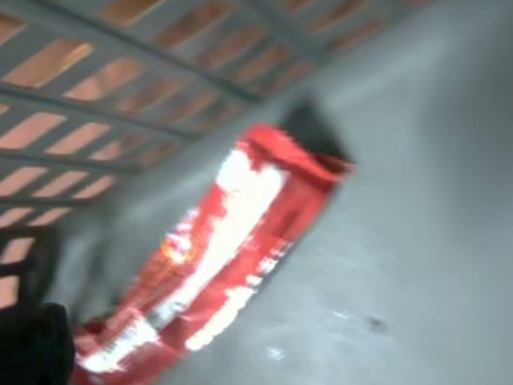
- Compute the lateral displacement of the red pack from the center of the fingertips. Answer in inches. Leave out the unit. Use signs: + is right.
= -2.0
- In the approach direction, what's the distance between the fingertips and the red pack? Answer in inches. Leave out the unit.
= 4.4
